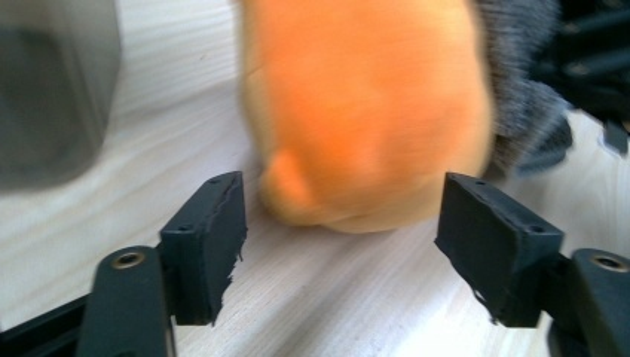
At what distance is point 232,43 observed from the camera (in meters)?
0.244

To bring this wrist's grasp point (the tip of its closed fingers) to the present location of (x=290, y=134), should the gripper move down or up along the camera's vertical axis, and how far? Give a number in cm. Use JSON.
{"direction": "up", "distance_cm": 2.3}

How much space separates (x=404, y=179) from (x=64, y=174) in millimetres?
147

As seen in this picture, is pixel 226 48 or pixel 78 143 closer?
pixel 78 143

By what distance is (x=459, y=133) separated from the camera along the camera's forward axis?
121 millimetres

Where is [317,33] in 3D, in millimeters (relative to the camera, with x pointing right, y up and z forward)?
(1, 52, 116)

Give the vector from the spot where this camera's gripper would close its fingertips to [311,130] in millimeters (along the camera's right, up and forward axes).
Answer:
(-11, 24, 5)

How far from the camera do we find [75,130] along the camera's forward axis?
13.2cm

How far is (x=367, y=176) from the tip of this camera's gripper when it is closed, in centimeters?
1.2

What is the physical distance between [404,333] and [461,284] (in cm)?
4.5

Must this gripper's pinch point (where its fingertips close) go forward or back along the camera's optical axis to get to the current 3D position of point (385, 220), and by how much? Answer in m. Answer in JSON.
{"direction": "forward", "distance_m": 0.025}

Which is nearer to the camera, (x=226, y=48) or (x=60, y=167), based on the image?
(x=60, y=167)

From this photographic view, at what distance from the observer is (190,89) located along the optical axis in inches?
7.98

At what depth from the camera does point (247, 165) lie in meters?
0.178

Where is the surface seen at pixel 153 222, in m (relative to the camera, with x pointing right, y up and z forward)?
(-0.073, -0.020, 0.146)

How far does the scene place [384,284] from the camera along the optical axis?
0.514ft

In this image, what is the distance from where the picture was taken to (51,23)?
100mm

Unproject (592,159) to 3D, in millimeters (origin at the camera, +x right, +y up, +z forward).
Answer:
(241, 15, 276)

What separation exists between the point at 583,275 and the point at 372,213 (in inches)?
2.94

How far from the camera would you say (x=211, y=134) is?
18.5 cm

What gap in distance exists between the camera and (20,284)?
11.9cm

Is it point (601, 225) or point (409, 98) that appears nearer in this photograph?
point (409, 98)

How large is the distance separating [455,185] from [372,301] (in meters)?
0.081

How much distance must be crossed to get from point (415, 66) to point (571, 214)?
0.196m

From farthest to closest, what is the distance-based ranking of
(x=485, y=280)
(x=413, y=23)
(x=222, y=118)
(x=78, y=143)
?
(x=222, y=118)
(x=78, y=143)
(x=413, y=23)
(x=485, y=280)

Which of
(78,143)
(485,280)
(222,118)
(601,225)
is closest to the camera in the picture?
(485,280)

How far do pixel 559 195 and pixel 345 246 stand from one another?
0.592 ft
